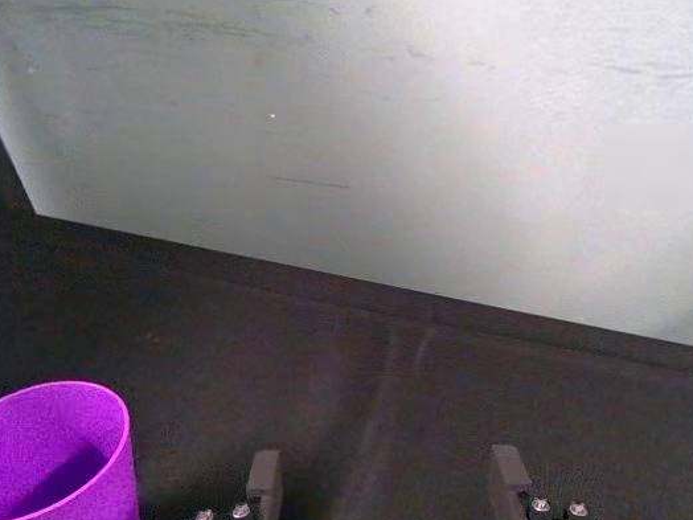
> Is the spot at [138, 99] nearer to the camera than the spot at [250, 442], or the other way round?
the spot at [250, 442]
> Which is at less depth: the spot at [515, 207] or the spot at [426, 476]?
the spot at [426, 476]
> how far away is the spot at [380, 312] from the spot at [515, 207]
about 0.35m
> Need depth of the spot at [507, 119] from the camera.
about 0.61m
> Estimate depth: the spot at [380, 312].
about 0.39m
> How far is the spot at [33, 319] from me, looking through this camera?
about 0.38m
